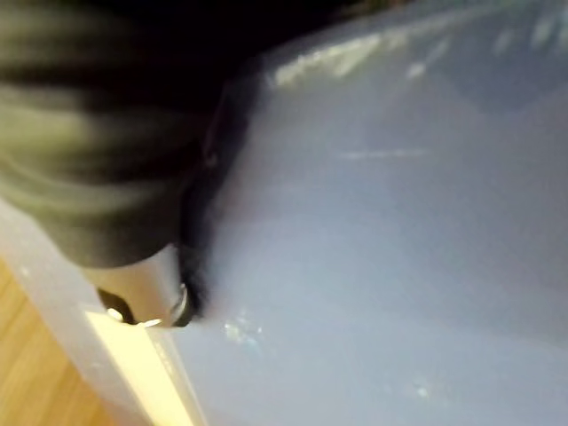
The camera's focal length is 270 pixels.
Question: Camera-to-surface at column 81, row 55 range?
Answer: 7.1 centimetres.

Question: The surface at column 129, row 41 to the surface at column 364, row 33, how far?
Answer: 5.9 centimetres.

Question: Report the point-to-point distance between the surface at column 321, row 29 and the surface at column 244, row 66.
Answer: 2.3 centimetres.

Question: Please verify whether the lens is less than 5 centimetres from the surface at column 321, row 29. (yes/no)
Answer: No.

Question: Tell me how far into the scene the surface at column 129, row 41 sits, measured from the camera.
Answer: 6.9 centimetres.

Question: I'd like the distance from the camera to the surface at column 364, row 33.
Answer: 6.4 centimetres.

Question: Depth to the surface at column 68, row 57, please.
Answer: 7.0 centimetres.

